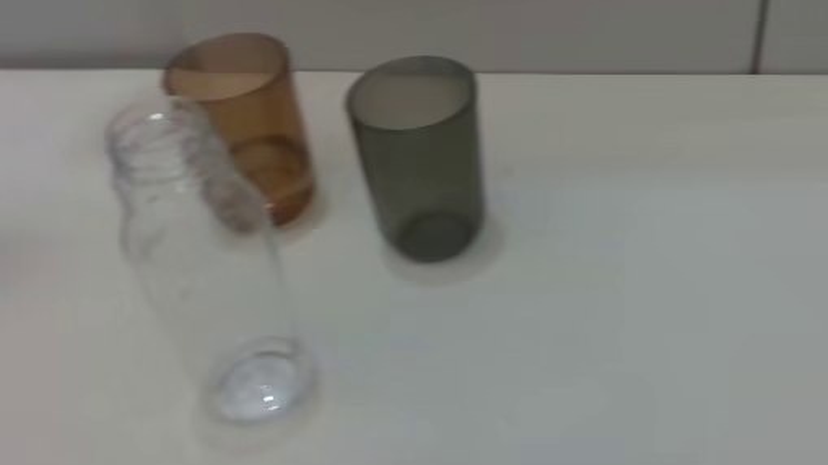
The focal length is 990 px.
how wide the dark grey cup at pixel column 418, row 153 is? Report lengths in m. 0.063 m wide.
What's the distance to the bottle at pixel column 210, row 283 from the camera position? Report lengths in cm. I'd say 41.5 cm.
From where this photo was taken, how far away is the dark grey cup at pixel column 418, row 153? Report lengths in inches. Approximately 19.6 in.
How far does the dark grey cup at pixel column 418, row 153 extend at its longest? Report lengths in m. Best guess, 0.112 m.
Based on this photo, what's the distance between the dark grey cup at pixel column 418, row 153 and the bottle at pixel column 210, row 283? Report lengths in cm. I get 13.2 cm.
